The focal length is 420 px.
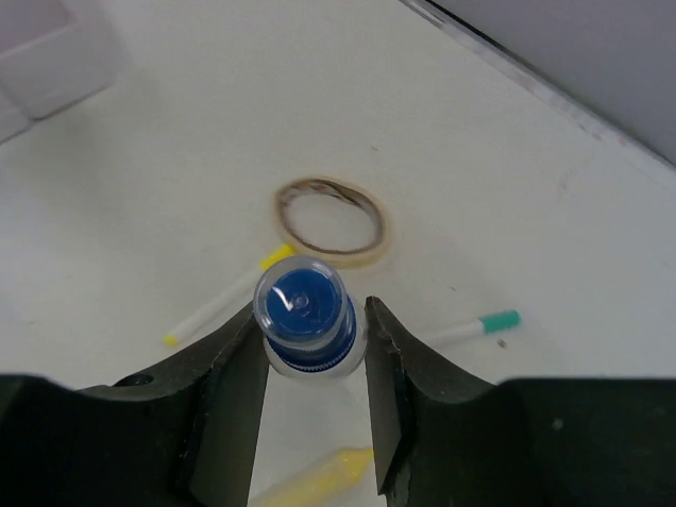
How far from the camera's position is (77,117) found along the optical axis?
16.87 inches

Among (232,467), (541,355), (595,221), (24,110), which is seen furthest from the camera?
(24,110)

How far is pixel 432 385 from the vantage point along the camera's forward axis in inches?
2.82

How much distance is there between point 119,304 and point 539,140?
1.330ft

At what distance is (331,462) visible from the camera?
0.904 feet

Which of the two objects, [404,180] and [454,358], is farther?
[404,180]

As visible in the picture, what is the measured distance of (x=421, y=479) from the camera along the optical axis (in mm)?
63

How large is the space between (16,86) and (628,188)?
574 mm

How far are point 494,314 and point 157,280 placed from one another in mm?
276

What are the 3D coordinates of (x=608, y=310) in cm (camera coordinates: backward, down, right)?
(-32.4, 4.5, 21.3)

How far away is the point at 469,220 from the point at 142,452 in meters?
0.343

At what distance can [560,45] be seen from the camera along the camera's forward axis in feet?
1.348

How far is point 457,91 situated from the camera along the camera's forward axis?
42.6 cm

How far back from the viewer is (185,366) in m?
0.082

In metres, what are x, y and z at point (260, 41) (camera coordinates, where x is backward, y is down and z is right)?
(-0.467, -0.237, -0.087)

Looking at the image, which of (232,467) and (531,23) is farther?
(531,23)

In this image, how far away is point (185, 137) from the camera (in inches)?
16.21

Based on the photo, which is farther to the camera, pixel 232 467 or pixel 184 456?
pixel 232 467

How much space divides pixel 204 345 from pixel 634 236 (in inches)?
15.06

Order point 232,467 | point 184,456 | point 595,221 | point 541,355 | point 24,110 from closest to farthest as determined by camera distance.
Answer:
point 184,456, point 232,467, point 541,355, point 595,221, point 24,110

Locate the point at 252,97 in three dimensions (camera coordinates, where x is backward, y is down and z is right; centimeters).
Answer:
(-43.2, -16.2, -8.9)

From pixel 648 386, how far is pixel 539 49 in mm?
492

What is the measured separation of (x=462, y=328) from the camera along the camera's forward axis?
316 mm
